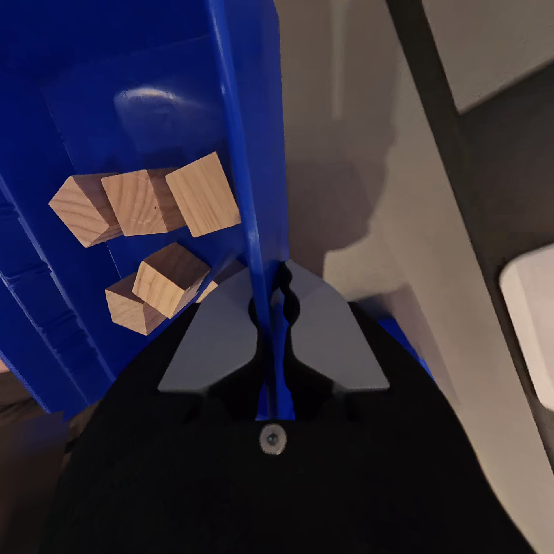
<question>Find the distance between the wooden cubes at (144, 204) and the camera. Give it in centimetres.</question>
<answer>14.6</answer>
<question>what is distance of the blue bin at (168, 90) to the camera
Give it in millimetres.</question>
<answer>148</answer>
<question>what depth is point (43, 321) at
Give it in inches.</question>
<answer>7.3</answer>
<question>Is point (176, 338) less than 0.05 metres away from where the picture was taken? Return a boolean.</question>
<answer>False</answer>
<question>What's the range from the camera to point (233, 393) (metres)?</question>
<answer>0.069</answer>
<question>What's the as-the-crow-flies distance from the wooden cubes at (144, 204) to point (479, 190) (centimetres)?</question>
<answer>31.6</answer>
